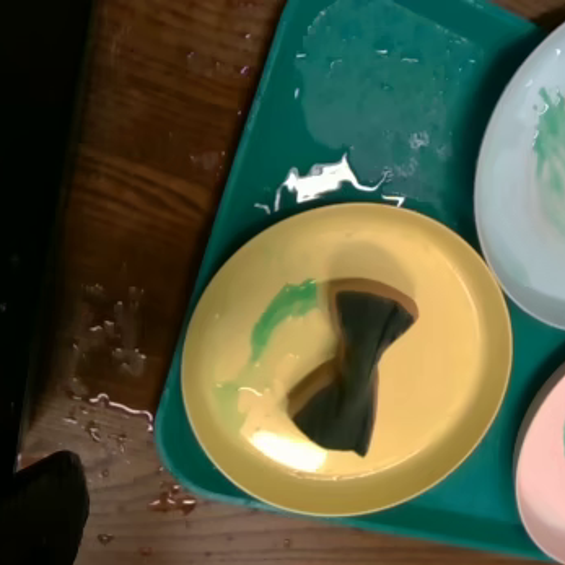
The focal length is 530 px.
the yellow plate located at [456, 375]_width: 7 in.
the yellow plate located at [456, 375] camera range: 13 in.
